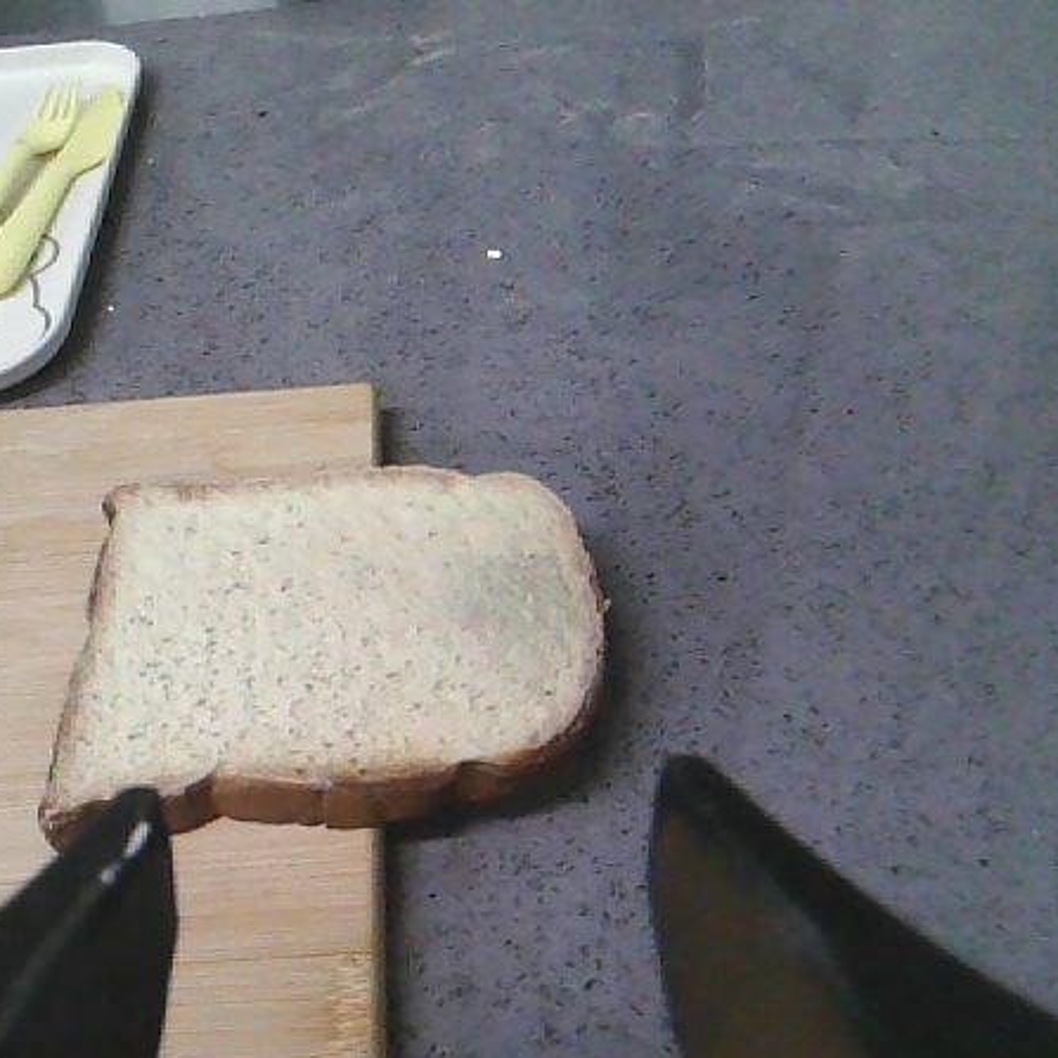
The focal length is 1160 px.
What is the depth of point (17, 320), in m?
0.456
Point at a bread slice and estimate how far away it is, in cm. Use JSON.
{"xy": [370, 644], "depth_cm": 29.8}
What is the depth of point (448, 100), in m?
0.551
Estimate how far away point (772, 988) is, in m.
0.082
